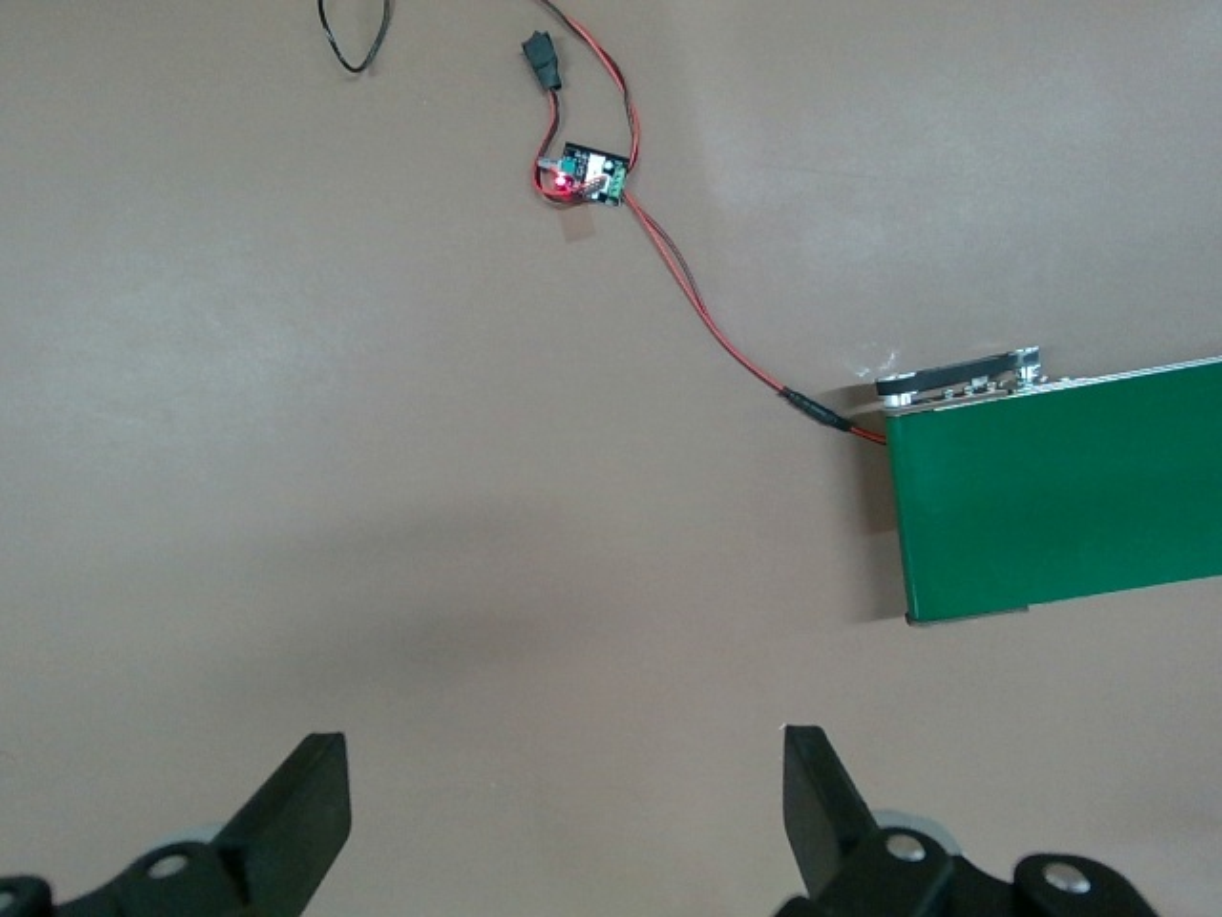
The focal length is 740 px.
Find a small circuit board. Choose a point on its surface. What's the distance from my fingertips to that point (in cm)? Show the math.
Where the fingertips would meet: at (570, 746), depth ≈ 16.4 cm
Small circuit board: at (596, 170), depth ≈ 53.7 cm
Forward = object depth − fingertip depth = 53.7 − 16.4 = 37.3 cm
Right of the fingertips ≈ -0.5 cm
Down from the fingertips ≈ -27.7 cm
Total distance = √(forward² + right² + down²) = √(37.3² + (-0.5)² + (-27.7)²) = 46.5 cm
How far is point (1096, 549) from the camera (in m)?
0.51
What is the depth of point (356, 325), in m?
0.57
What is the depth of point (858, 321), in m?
0.56
